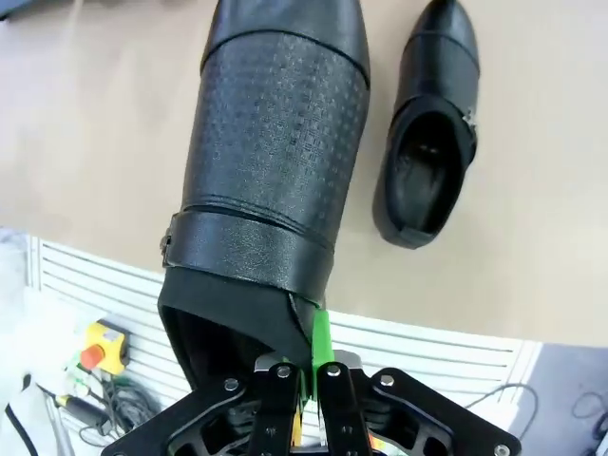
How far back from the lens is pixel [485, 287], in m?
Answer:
~0.362 metres
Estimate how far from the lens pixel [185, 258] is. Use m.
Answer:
~0.111 metres
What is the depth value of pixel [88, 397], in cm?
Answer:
~60.9 centimetres
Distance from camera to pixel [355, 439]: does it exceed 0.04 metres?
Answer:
yep
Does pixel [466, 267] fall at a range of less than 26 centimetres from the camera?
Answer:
nope
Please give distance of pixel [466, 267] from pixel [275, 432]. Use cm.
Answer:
~34.4 centimetres
